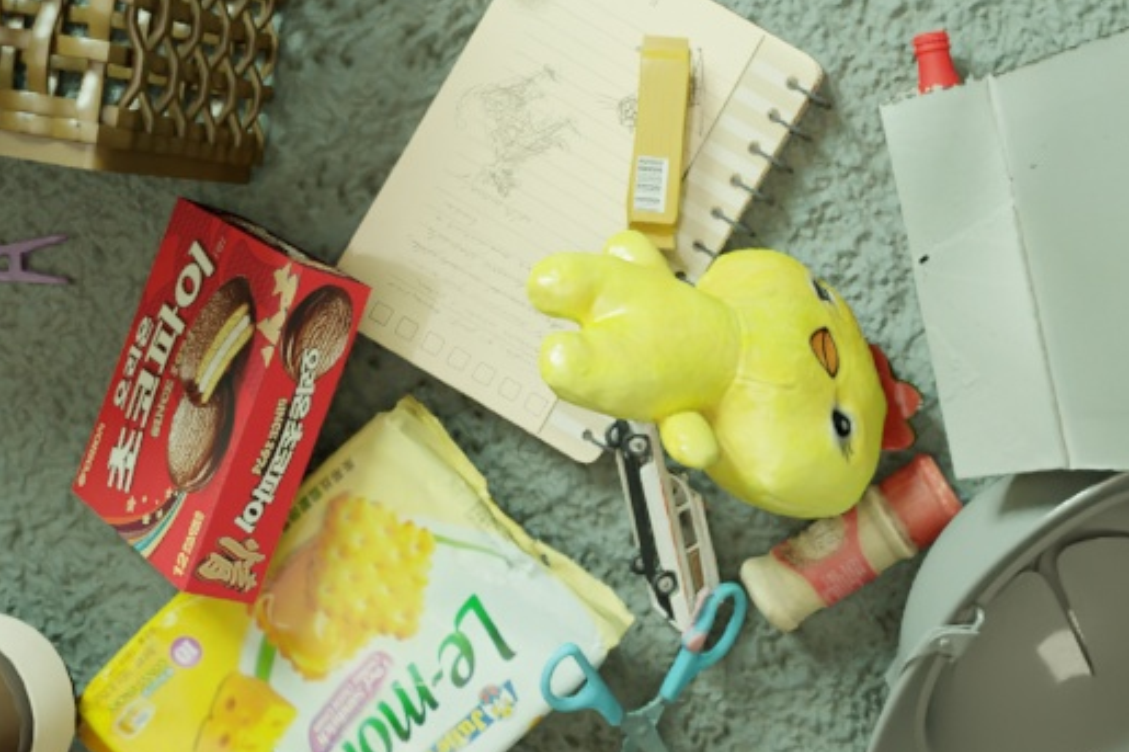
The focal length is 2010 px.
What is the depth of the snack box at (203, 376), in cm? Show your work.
Edges: (285, 243), (164, 576)
Physical span ≈ 16.4 cm
Apparent span = √((285 - 164)² + (576 - 243)²) = 354 px
Depth = focal length · physical span / apparent span = 2010 · 16.4 / 354 = 93.1 cm
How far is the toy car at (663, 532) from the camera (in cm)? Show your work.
Edges: (636, 425), (687, 643)
Physical span ≈ 10.6 cm
Apparent span = √((687 - 636)² + (643 - 425)²) = 224 px
Depth = focal length · physical span / apparent span = 2010 · 10.6 / 224 = 95.1 cm
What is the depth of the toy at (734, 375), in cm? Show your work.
Edges: (533, 265), (879, 461)
Physical span ≈ 17.9 cm
Apparent span = √((879 - 533)² + (461 - 265)²) = 398 px
Depth = focal length · physical span / apparent span = 2010 · 17.9 / 398 = 90.4 cm
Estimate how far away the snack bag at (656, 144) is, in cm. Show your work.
Edges: (680, 37), (662, 251)
Physical span ≈ 10.0 cm
Apparent span = √((680 - 662)² + (251 - 37)²) = 215 px
Depth = focal length · physical span / apparent span = 2010 · 10.0 / 215 = 93.5 cm
